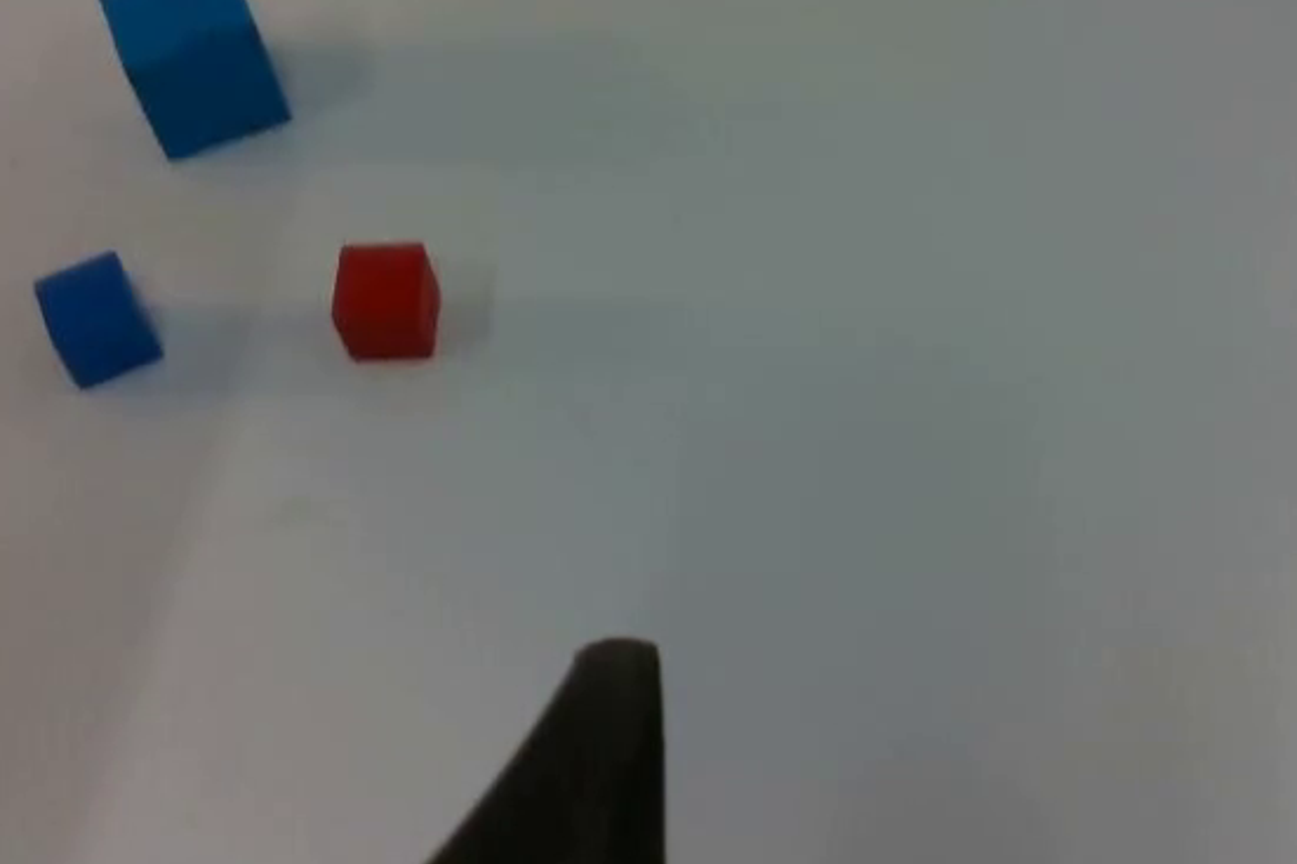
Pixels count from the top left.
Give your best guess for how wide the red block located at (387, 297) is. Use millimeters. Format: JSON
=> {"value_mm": 36}
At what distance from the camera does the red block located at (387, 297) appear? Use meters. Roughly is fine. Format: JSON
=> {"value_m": 0.49}
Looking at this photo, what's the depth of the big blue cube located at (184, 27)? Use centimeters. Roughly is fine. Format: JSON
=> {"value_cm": 53}
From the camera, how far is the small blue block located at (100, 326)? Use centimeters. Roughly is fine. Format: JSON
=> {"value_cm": 48}
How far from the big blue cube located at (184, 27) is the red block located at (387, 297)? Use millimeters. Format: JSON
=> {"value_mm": 138}
